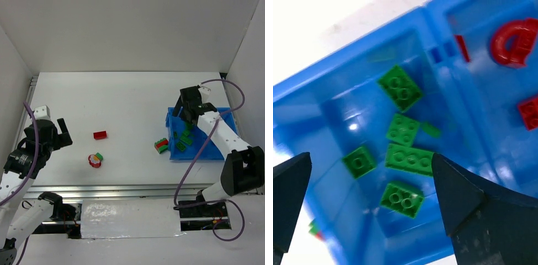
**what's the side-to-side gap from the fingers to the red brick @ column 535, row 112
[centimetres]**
right 18

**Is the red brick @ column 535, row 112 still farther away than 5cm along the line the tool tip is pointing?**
Yes.

